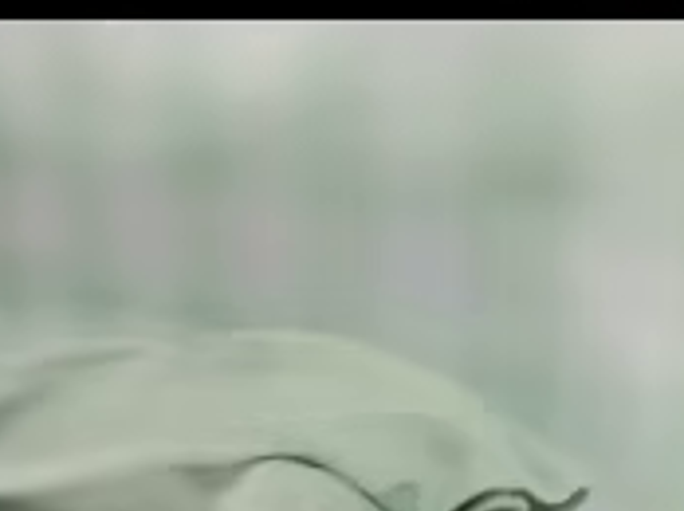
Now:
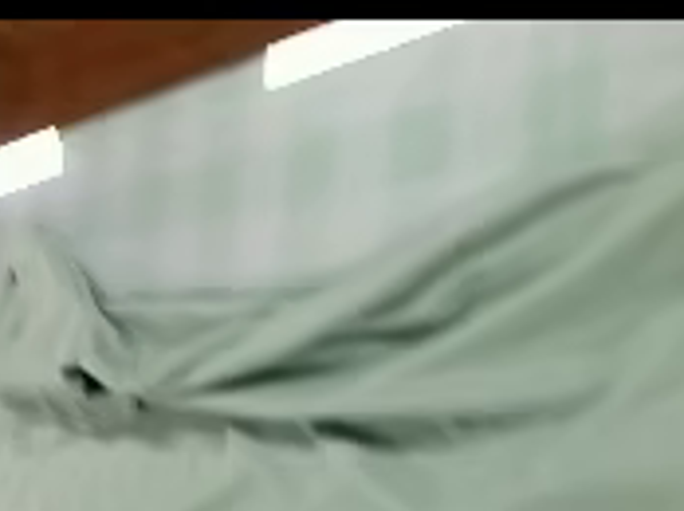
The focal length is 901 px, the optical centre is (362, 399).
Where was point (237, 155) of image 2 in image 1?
out of view
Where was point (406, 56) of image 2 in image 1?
out of view
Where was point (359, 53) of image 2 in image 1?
out of view
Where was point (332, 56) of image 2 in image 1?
out of view
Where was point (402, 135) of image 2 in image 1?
out of view
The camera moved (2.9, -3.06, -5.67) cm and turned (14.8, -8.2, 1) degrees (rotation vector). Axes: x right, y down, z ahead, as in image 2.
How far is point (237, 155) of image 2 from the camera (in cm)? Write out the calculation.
Match in image 1: out of view, so can't triangulate
Estimated depth ≈ 51.8 cm
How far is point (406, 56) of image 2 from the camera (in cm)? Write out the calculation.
Match in image 1: out of view, so can't triangulate
Estimated depth ≈ 43.5 cm
